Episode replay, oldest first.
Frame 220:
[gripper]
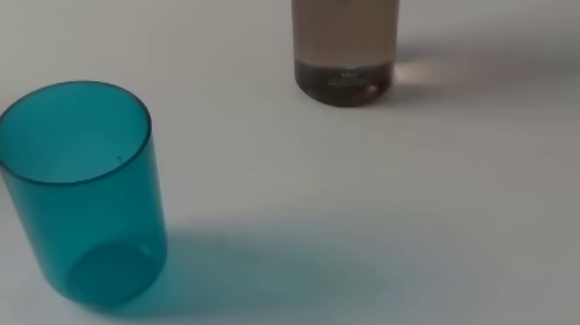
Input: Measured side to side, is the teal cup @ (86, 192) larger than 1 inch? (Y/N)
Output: Y
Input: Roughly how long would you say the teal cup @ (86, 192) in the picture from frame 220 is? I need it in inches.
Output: 4.4
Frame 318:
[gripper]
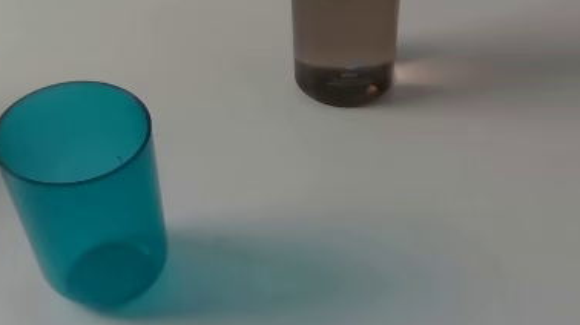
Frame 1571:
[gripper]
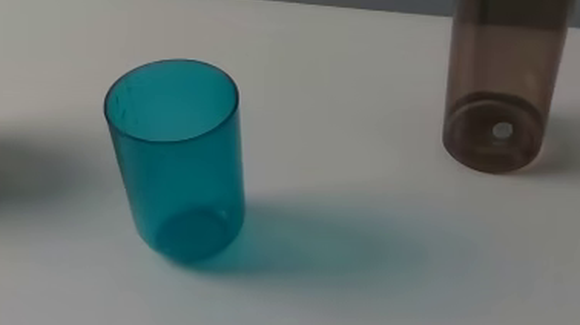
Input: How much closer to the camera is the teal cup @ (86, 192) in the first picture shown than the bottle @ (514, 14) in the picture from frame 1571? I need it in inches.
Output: 4.3
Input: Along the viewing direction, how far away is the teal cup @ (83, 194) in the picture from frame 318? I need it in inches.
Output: 15.6
